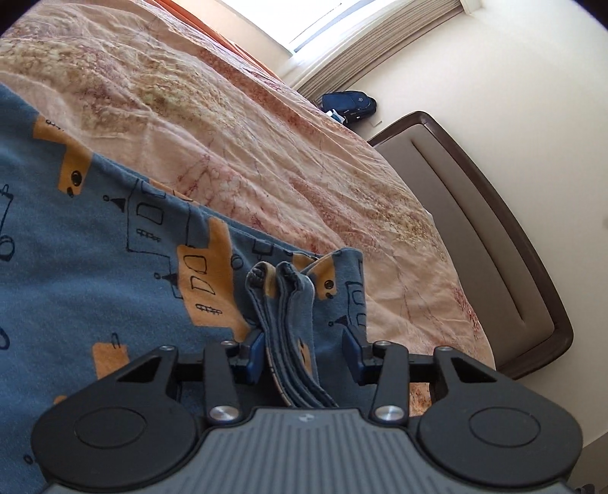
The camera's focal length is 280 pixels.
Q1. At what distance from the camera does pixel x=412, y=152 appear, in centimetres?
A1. 160.2

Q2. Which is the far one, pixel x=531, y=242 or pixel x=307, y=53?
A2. pixel x=307, y=53

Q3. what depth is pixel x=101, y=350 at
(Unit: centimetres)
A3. 8.7

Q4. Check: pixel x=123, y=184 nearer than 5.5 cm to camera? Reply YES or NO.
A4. NO

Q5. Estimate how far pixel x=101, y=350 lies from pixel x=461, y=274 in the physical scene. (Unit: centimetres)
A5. 144.2

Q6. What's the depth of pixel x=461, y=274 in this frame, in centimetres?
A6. 125.2

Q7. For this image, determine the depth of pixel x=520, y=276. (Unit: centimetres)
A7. 108.6

